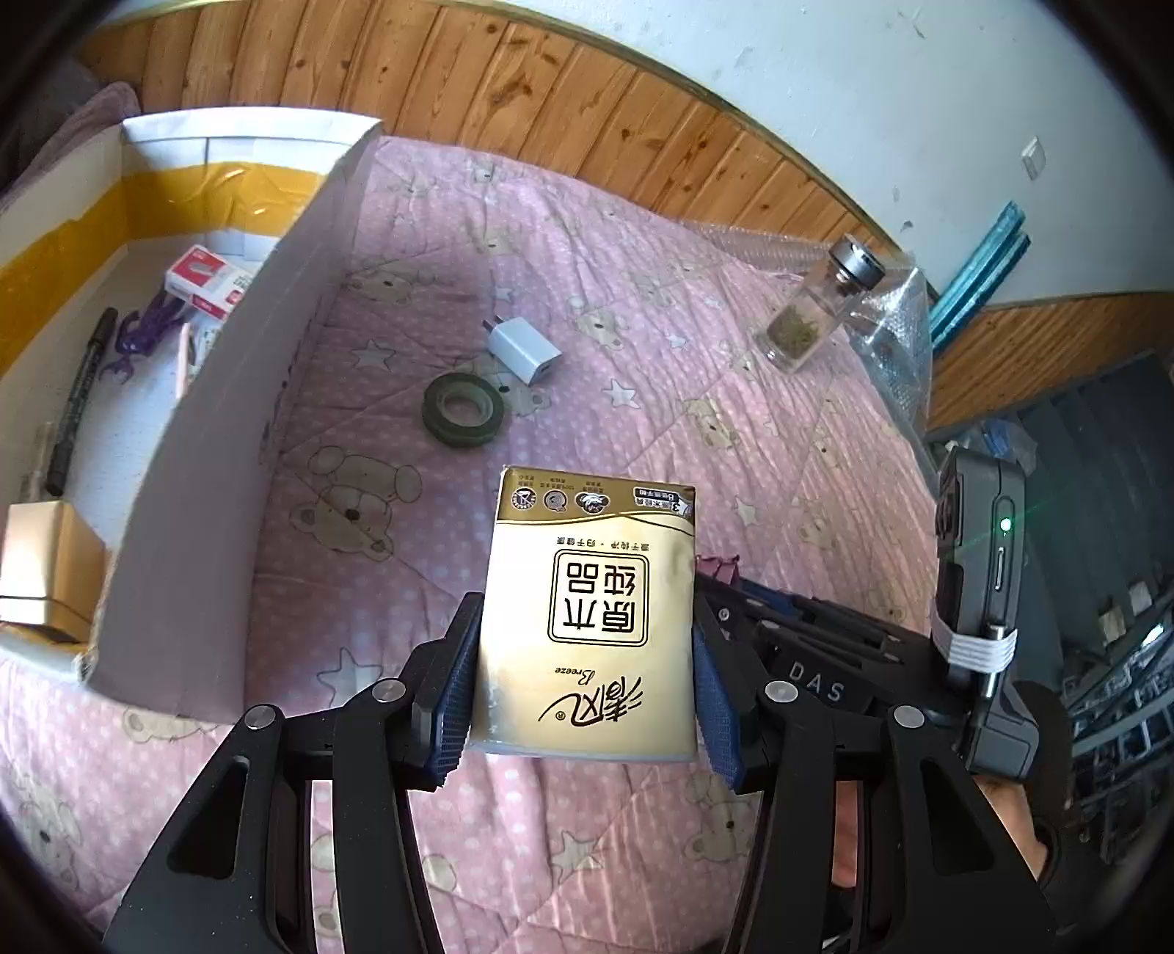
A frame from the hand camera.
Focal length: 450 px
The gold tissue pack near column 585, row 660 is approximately 4.9 cm in width.
